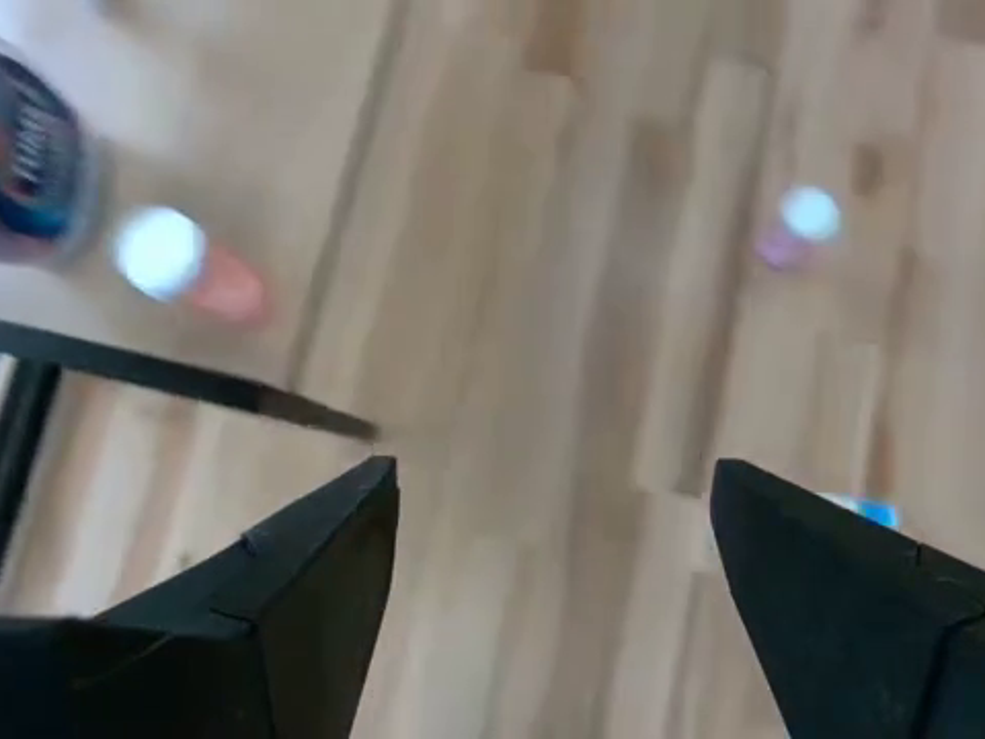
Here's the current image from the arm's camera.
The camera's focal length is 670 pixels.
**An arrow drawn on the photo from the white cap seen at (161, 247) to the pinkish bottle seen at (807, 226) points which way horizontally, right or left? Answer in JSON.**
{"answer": "right"}

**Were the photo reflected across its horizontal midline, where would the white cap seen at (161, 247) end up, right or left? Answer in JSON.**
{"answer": "left"}

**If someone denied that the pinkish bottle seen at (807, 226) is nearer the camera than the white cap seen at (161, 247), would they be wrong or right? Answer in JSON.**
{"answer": "right"}

